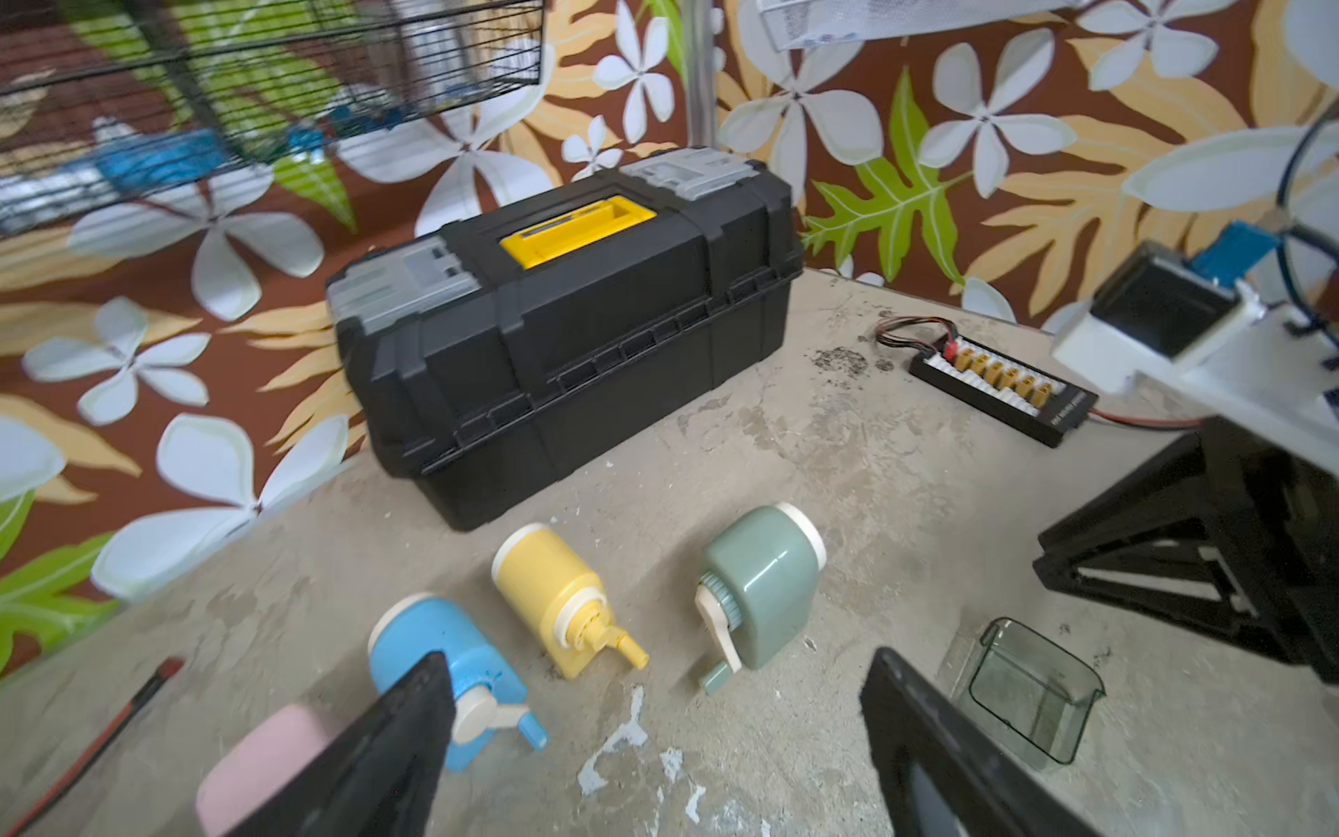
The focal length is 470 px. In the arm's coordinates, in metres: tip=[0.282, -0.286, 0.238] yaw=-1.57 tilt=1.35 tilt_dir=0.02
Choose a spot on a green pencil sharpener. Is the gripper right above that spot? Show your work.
Green pencil sharpener: at (761, 579)
Where the gripper would land: below the picture
Error right in the picture ≈ 0.041 m
Error up in the picture ≈ 0.106 m
Picture right, in the arm's axes = (cos(yaw), sin(yaw)) = (cos(-1.57), sin(-1.57)) = (0.001, -1.000)
Picture up, in the arm's axes = (-sin(yaw), cos(yaw)) = (1.000, 0.001)
Move = error right × picture right + error up × picture up = 0.041 × (0.001, -1.000) + 0.106 × (1.000, 0.001) = (0.106, -0.041) m
Goal = tip + move = (0.282, -0.286) + (0.106, -0.041) = (0.388, -0.327) m
Distance to move = √(0.106² + (-0.041)²) = 0.114 m
Lined up (within 0.02 m)? 0.114 ≥ 0.02, so no
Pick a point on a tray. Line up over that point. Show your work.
Tray: at (1032, 695)
Where the gripper would land: below the picture
Error right in the picture ≈ 0.199 m
Error up in the picture ≈ 0.073 m
Picture right, in the arm's axes = (cos(yaw), sin(yaw)) = (cos(-1.57), sin(-1.57)) = (0.001, -1.000)
Picture up, in the arm's axes = (-sin(yaw), cos(yaw)) = (1.000, 0.001)
Move = error right × picture right + error up × picture up = 0.199 × (0.001, -1.000) + 0.073 × (1.000, 0.001) = (0.073, -0.199) m
Goal = tip + move = (0.282, -0.286) + (0.073, -0.199) = (0.355, -0.485) m
Distance to move = √(0.073² + (-0.199)²) = 0.212 m
Lined up before moving (within 0.02 m)? 0.212 ≥ 0.02, so no
